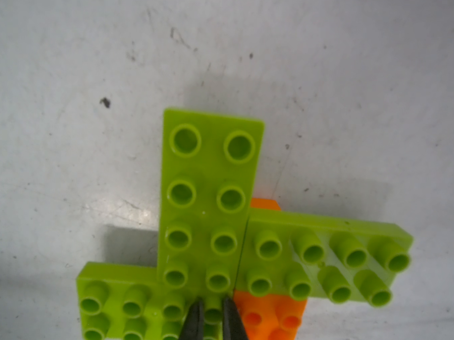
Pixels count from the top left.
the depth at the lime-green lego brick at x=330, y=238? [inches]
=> From the lens, the lime-green lego brick at x=330, y=238 is about 3.3 in away.
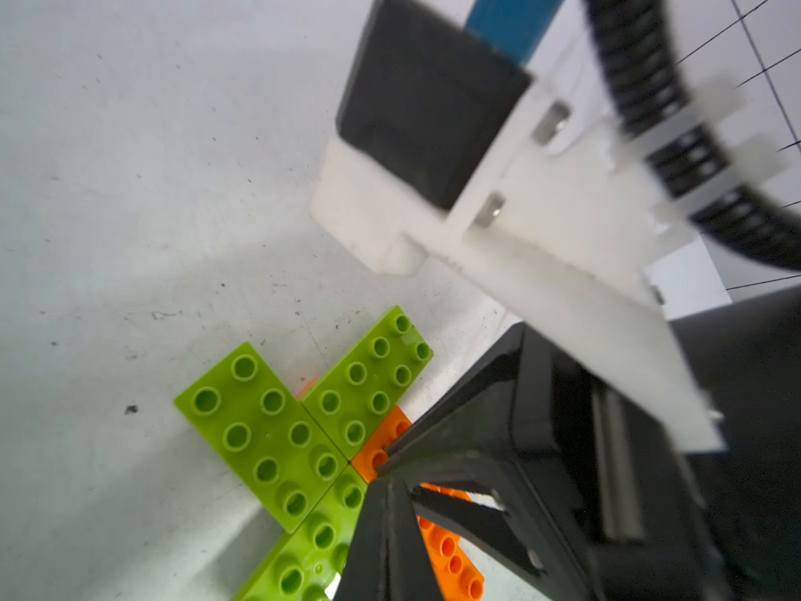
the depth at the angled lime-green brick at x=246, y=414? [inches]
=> From the lens, the angled lime-green brick at x=246, y=414 is about 4.8 in away.
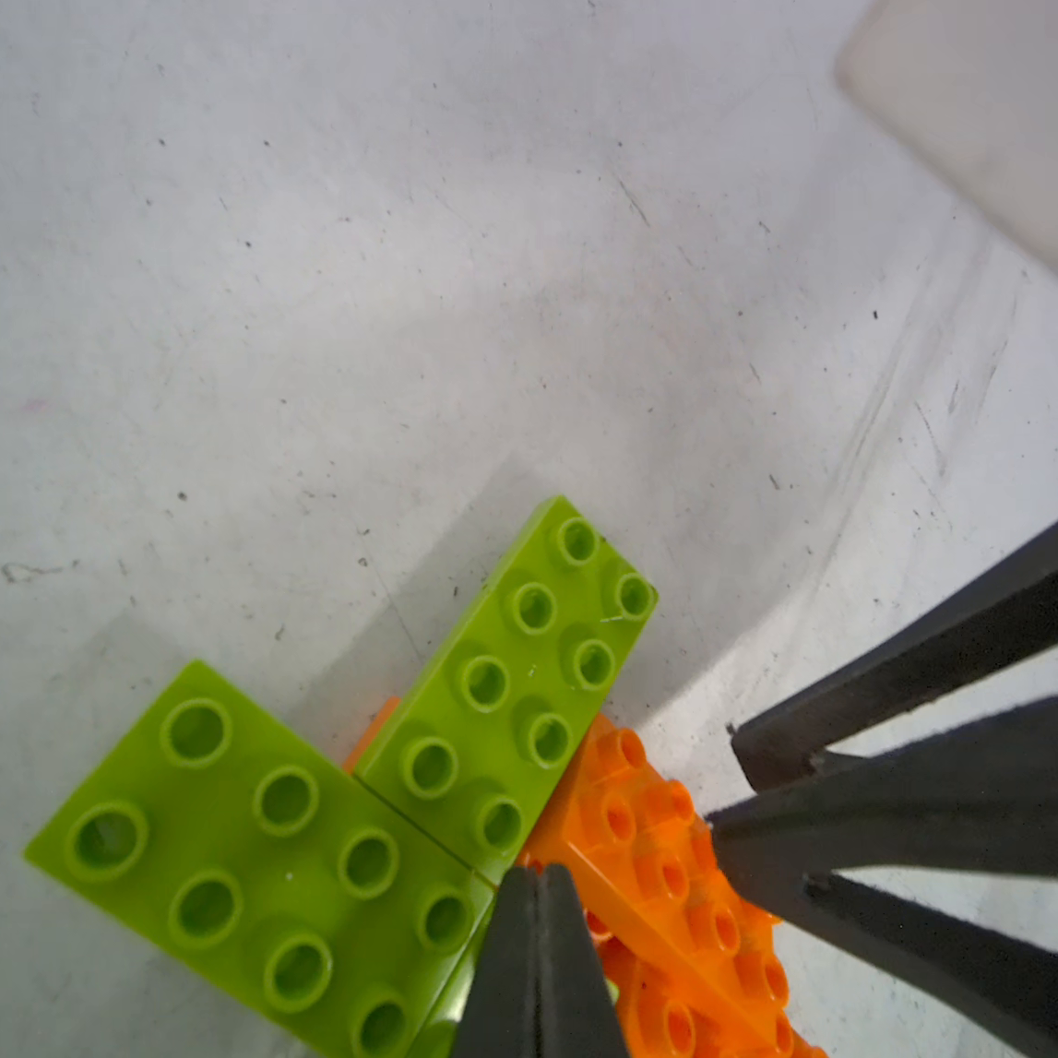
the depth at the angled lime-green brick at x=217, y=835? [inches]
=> From the lens, the angled lime-green brick at x=217, y=835 is about 3.4 in away.
